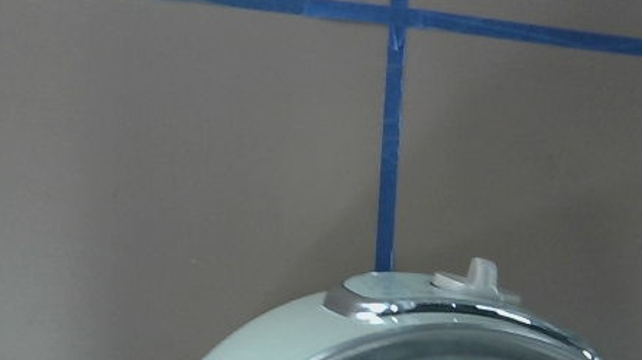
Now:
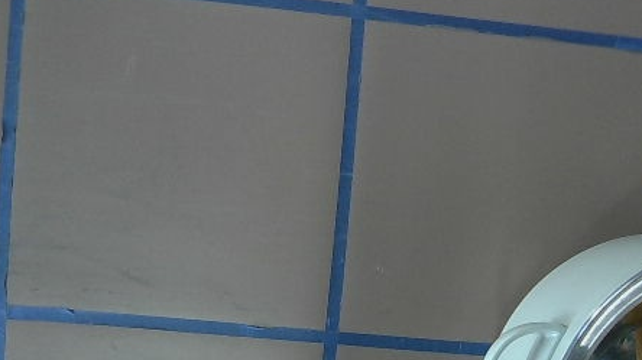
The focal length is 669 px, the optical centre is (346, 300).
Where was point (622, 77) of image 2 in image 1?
[317, 58]
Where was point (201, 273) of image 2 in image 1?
out of view
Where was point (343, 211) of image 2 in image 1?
out of view
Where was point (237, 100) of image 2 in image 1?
out of view
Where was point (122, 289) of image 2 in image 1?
out of view
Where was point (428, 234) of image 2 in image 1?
[42, 299]
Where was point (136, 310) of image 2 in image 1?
out of view
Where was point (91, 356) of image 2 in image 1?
out of view
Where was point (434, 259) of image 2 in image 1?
[55, 334]
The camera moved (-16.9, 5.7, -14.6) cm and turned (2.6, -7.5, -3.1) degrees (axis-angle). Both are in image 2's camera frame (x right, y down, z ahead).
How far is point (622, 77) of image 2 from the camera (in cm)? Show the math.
Match in image 1: (317, 58)
Lens distortion: small
Without the rotation = (317, 58) rotated by (-2.6, 7.5, 3.1) degrees = (417, 92)
Disparity in x = 417 − 622 = -205 px
Pixels from centre = 417 − 346 = 71 px
Depth = (focal length × move right − pixels from centre × move ahead) / disparity = (669 × (-16.9) − 71 × (-14.6)) / (-205) = (-11306.1 − (-1036.6)) / (-205) = -10269.5 / (-205) = 50.1 cm
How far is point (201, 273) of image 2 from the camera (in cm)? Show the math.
Match in image 1: out of view, so can't triangulate
Estimated depth ≈ 49.1 cm
